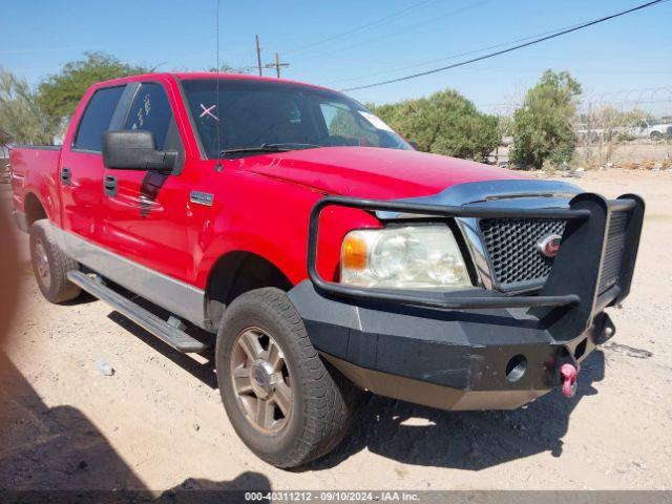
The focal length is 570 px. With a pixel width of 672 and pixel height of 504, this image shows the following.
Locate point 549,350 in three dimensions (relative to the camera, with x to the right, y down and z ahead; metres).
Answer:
(0.83, 0.38, 2.20)

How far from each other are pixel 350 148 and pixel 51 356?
2.67 metres

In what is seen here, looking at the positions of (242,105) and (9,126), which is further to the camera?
(9,126)

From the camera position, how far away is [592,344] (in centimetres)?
272

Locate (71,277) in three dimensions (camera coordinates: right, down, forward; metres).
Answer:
(-2.23, 0.22, 4.77)

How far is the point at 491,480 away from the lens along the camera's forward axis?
2.71m

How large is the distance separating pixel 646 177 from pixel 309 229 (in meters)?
20.3

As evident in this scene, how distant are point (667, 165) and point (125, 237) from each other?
24070 mm

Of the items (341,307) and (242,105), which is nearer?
(341,307)

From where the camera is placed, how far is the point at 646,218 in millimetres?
10531

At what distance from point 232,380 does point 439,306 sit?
1368 mm

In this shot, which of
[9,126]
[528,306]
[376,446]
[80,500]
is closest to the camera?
[528,306]

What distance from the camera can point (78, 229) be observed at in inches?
180

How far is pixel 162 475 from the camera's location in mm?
2723

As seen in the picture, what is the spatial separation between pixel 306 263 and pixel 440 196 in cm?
61

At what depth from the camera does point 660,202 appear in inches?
519

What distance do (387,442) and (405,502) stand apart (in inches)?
20.1

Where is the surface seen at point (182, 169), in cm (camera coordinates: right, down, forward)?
(-87, -46, 319)

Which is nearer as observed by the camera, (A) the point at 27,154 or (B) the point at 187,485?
(B) the point at 187,485

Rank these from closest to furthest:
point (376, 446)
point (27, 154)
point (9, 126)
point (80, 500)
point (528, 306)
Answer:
point (528, 306) < point (80, 500) < point (376, 446) < point (27, 154) < point (9, 126)

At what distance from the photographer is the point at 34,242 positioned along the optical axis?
216 inches

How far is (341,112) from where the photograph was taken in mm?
4180

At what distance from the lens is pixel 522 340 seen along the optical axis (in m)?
2.13
